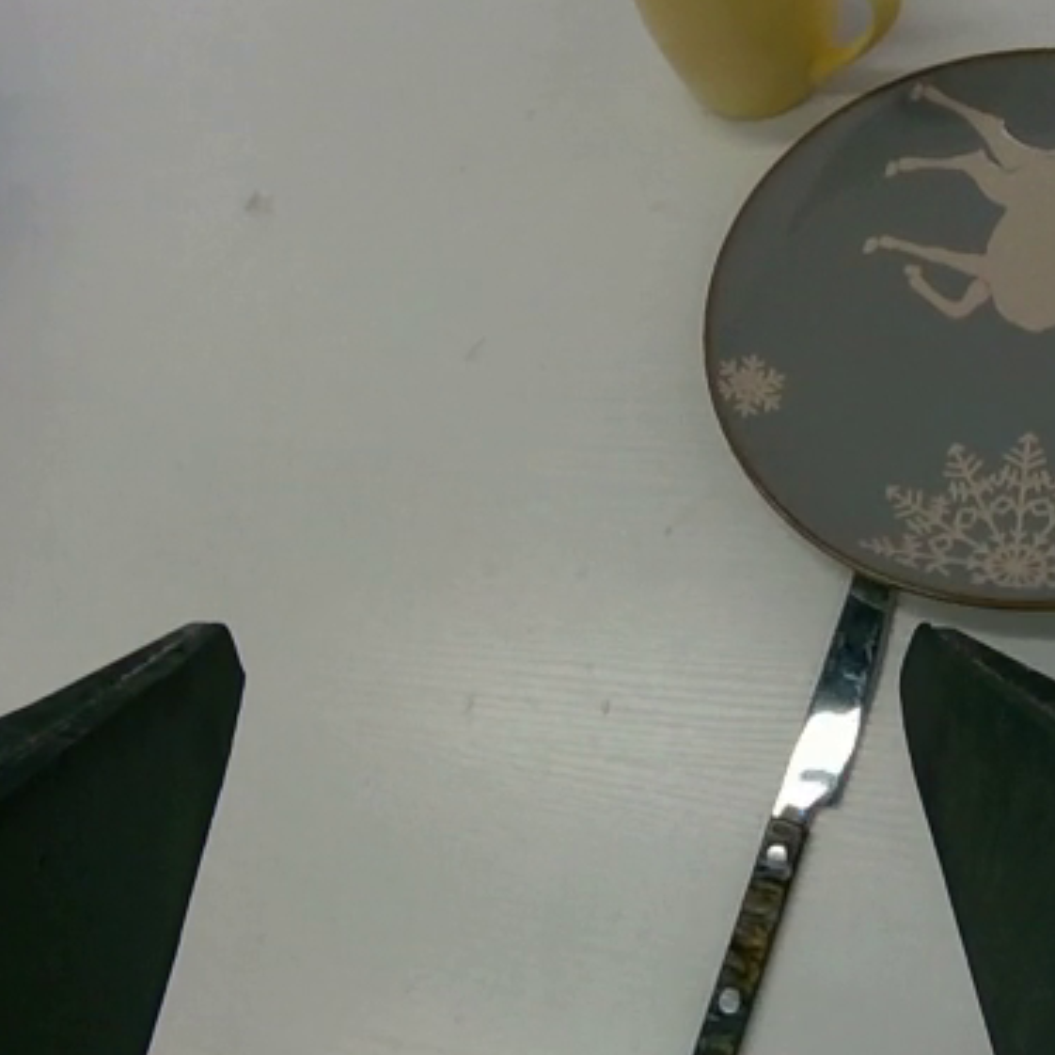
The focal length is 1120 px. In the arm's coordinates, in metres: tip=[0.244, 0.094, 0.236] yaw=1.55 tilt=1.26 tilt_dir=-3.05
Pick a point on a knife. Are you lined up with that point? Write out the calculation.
Knife: pixel (774, 895)
Spot straight below the gripper: (801, 816)
Error right in the image ≈ -0.011 m
Error up in the image ≈ -0.023 m
Image right, in the arm's axes = (cos(yaw), sin(yaw)) = (cos(1.55), sin(1.55)) = (0.021, 1.000)
Image up, in the arm's axes = (-sin(yaw), cos(yaw)) = (-1.000, 0.021)
Move = error right * image right + error up * image up = -0.011 * (0.021, 1.000) + (-0.023) * (-1.000, 0.021) = (0.023, -0.011) m
Target = tip + move = (0.244, 0.094) + (0.023, -0.011) = (0.267, 0.083) m
Length of the move = sqrt(0.023^2 + (-0.011)^2) = 0.025 m
Lined up (within 0.02 m)? 0.025 >= 0.02, so no
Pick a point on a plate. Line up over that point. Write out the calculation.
Plate: pixel (1045, 320)
Spot straight below the gripper: (801, 816)
Error right in the image ≈ 0.096 m
Error up in the image ≈ 0.161 m
Image right, in the arm's axes = (cos(yaw), sin(yaw)) = (cos(1.55), sin(1.55)) = (0.021, 1.000)
Image up, in the arm's axes = (-sin(yaw), cos(yaw)) = (-1.000, 0.021)
Move = error right * image right + error up * image up = 0.096 * (0.021, 1.000) + 0.161 * (-1.000, 0.021) = (-0.159, 0.099) m
Target = tip + move = (0.244, 0.094) + (-0.159, 0.099) = (0.085, 0.193) m
Length of the move = sqrt((-0.159)^2 + 0.099^2) = 0.187 m
Lined up already (within 0.02 m)? 0.187 >= 0.02, so no
